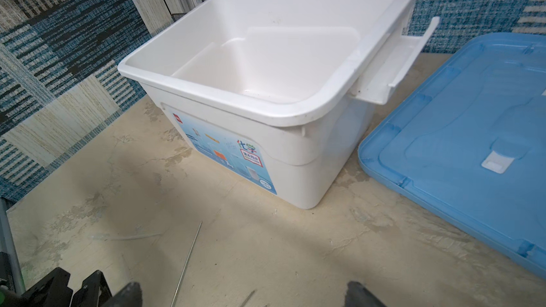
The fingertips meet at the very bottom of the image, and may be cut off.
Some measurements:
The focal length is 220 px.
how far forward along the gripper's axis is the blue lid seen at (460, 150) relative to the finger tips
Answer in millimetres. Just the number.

184

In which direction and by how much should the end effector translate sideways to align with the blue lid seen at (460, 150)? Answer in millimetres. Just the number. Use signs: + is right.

267

